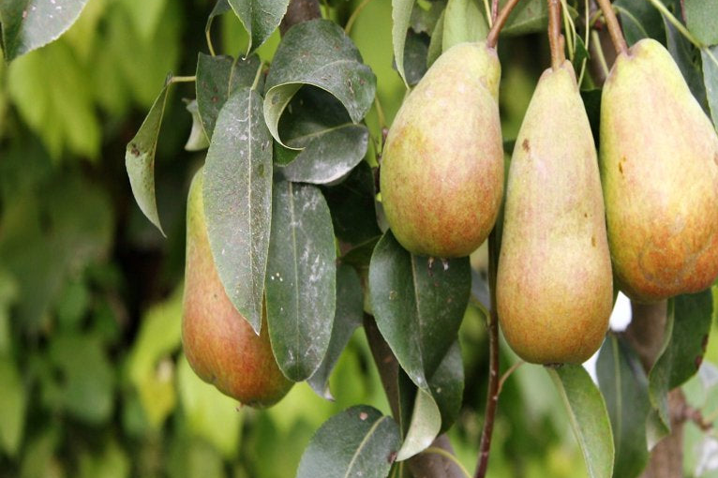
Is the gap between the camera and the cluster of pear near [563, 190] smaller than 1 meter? yes
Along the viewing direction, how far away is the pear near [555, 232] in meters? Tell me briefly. Close to 0.671 meters.
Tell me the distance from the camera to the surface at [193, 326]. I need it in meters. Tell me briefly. Close to 0.722 meters.
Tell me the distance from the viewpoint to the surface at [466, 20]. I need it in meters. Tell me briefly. Estimated at 0.741 meters.
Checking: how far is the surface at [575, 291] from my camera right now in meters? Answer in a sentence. That's 0.667 meters.
